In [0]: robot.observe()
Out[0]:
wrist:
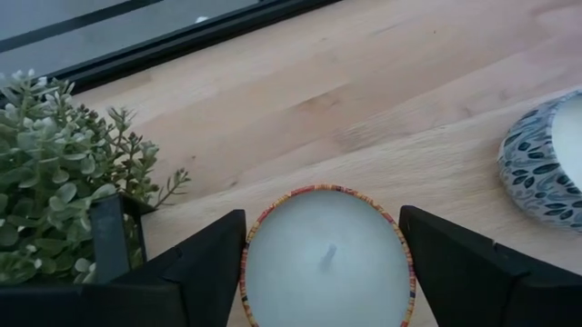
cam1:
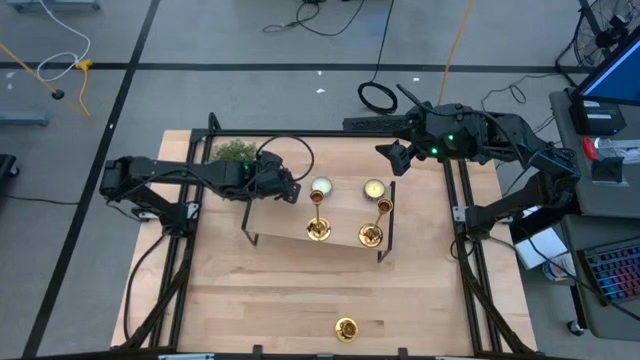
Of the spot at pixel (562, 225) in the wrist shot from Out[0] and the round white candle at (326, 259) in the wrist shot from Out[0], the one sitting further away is the spot at pixel (562, 225) in the wrist shot from Out[0].
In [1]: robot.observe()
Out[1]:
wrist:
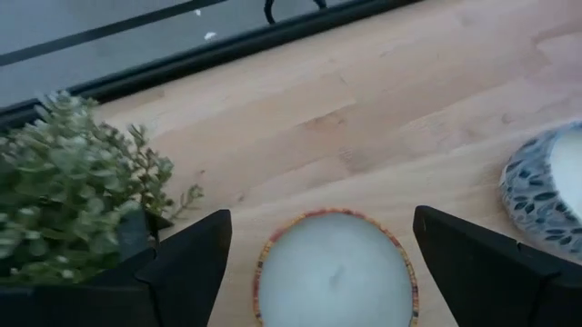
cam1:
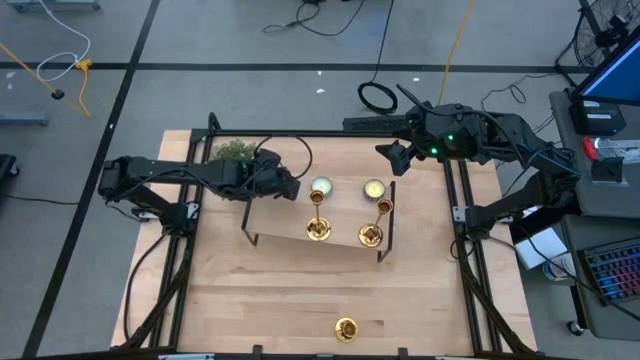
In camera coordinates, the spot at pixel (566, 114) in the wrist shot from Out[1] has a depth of 35.1 cm.
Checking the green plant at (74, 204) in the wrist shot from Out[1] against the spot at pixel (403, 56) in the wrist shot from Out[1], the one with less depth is the green plant at (74, 204) in the wrist shot from Out[1].
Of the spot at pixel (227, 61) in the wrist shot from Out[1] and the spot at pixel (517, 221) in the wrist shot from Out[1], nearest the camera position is the spot at pixel (517, 221) in the wrist shot from Out[1].
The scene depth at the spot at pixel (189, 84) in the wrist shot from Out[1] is 34.8 cm.
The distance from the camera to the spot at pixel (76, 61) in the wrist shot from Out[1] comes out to 140.1 cm.
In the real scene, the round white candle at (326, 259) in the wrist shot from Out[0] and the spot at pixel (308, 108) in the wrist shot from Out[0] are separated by 24.2 cm, point to point.
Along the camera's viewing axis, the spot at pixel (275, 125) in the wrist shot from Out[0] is 31.5 cm out.
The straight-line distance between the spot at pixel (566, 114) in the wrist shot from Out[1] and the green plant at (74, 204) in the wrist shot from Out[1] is 48.7 cm.
